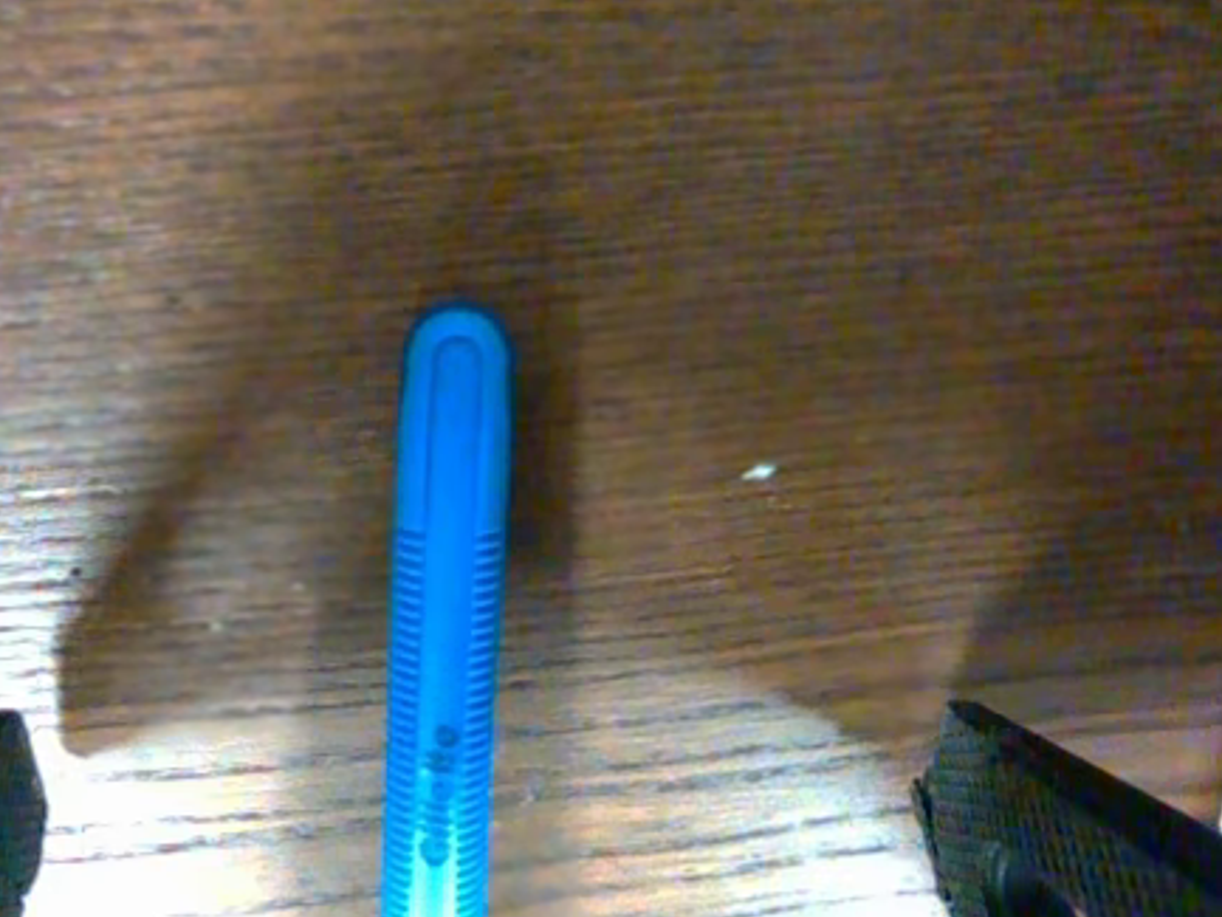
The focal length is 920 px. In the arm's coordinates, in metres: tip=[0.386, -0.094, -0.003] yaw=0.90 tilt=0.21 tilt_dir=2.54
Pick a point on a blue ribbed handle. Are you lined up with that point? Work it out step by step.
Blue ribbed handle: at (452, 602)
Going straight down, the gripper lands at: (483, 757)
Offset right in the picture ≈ -0.003 m
Offset up in the picture ≈ 0.021 m
Picture right, in the arm's axes = (cos(yaw), sin(yaw)) = (cos(0.90), sin(0.90)) = (0.622, 0.783)
Picture up, in the arm's axes = (-sin(yaw), cos(yaw)) = (-0.783, 0.622)
Move = offset right × picture right + offset up × picture up = -0.003 × (0.622, 0.783) + 0.021 × (-0.783, 0.622) = (-0.018, 0.011) m
Goal = tip + move = (0.386, -0.094) + (-0.018, 0.011) = (0.368, -0.083) m
Length of the move = √((-0.018)² + 0.011²) = 0.021 m
Lined up (within 0.02 m)? 0.021 ≥ 0.02, so no
